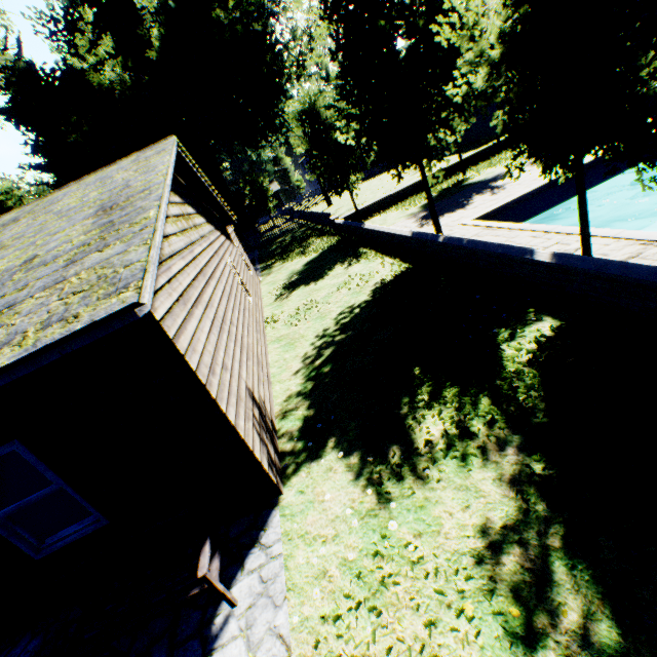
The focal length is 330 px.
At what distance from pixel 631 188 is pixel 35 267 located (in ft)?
61.7

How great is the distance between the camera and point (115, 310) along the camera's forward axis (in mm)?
1965

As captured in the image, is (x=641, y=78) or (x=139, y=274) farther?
(x=641, y=78)

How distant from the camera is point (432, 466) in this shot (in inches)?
166

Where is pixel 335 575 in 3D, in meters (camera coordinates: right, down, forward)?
(0.07, 2.69, 3.58)

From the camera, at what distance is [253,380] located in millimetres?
6297

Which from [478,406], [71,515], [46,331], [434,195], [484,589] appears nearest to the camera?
[46,331]

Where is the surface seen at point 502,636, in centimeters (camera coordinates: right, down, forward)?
(141, 249, 265)

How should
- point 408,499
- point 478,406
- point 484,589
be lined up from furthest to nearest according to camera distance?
point 478,406
point 408,499
point 484,589

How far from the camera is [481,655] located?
8.57 ft

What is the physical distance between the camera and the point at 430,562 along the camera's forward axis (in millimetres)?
3314

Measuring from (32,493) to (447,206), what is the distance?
17.8 meters

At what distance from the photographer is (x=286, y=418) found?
641 centimetres

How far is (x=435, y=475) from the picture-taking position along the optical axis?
13.4 ft

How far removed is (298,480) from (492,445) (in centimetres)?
276

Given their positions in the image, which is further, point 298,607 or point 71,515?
point 71,515

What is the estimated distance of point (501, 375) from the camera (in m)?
5.03

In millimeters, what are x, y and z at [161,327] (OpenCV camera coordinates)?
(-1856, -6, 3654)

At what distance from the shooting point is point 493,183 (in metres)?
15.7

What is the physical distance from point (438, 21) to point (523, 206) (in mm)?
9792

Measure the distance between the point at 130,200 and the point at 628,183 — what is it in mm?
17549

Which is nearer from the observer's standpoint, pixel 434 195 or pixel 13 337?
pixel 13 337

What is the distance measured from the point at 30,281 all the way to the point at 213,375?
6.92 ft
